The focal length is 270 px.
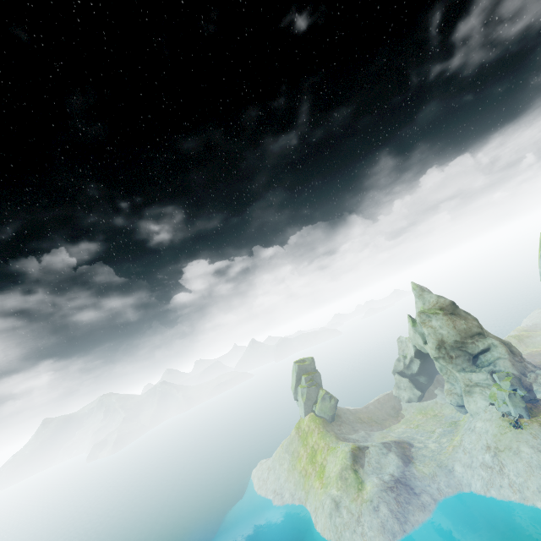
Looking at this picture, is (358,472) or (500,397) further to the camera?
(358,472)

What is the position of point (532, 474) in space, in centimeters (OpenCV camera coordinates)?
(3906, 3038, 4025)

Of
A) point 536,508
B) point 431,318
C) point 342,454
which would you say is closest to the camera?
point 536,508

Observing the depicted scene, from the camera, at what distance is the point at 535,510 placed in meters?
38.1

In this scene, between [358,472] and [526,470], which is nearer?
[526,470]

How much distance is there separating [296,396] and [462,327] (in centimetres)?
4696

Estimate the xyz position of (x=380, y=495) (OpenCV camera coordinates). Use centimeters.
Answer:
(1917, 3914, 4700)

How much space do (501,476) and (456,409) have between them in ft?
62.0

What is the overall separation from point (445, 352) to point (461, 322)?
25.5 ft

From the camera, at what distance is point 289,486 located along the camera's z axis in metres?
65.8

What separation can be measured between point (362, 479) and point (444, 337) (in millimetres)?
34178

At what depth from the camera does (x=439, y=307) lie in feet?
208

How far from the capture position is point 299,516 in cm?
5891

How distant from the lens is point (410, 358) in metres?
77.2

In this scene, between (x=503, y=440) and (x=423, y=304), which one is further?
(x=423, y=304)

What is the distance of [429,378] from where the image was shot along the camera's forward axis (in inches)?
2940

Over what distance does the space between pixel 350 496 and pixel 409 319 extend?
4331 centimetres

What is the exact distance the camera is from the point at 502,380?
51812 millimetres

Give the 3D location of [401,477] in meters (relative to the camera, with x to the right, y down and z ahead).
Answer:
(24.34, 38.51, 50.41)

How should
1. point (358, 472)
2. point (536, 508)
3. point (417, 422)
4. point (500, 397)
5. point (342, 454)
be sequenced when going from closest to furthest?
point (536, 508)
point (500, 397)
point (358, 472)
point (342, 454)
point (417, 422)

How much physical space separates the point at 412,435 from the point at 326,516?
87.4ft

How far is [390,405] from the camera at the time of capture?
76.9 meters

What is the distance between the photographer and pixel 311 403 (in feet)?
251
